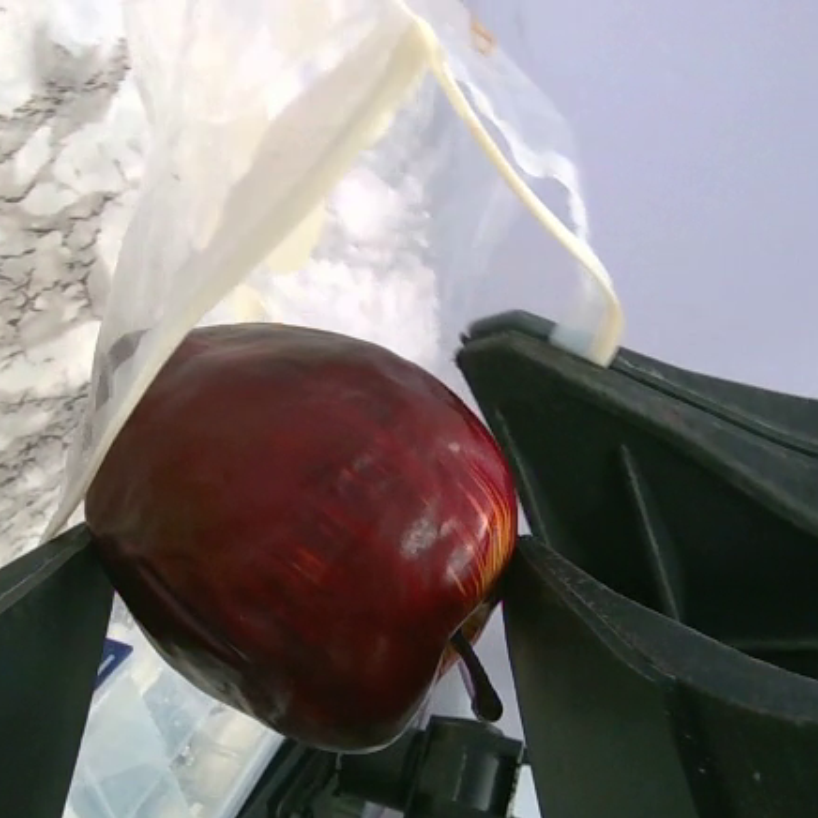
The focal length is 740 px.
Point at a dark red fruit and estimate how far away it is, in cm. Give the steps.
Location: (301, 507)
Edges: (134, 410), (459, 627)
Apparent span = sqrt((459 - 134)^2 + (627 - 410)^2) = 391 px
Actual span ≈ 6.3 cm
Depth = focal length * actual span / apparent span = 740 * 6.3 / 391 = 11.9 cm
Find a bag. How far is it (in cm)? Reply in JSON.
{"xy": [355, 235], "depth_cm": 54.2}
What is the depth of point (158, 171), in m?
0.34
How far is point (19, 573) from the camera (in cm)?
11.4
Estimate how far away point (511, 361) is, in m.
0.14
